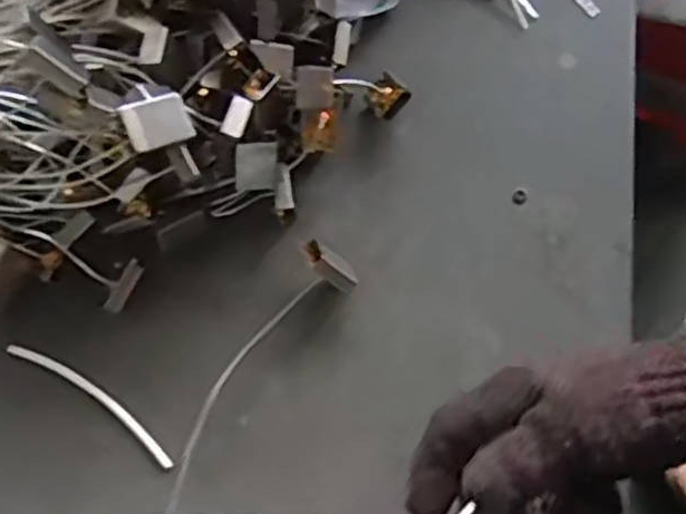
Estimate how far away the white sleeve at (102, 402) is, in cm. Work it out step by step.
Edges: (10, 344), (174, 468)
Actual span: about 12.8 cm
Span in pixels = sqrt((174 - 10)^2 + (468 - 344)^2) = 206 px
Focal length: about 760 px
Depth = focal length * actual span / span in pixels = 760 * 12.8 / 206 = 47.2 cm
